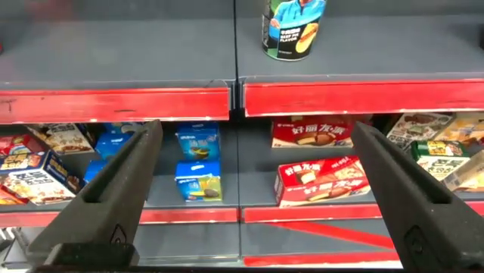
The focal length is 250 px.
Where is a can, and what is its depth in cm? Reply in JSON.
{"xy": [291, 16], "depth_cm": 27.1}
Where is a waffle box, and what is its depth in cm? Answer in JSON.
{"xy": [41, 181], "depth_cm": 55.9}
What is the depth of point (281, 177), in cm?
57.5
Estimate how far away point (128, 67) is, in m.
0.312
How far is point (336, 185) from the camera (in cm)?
58.5
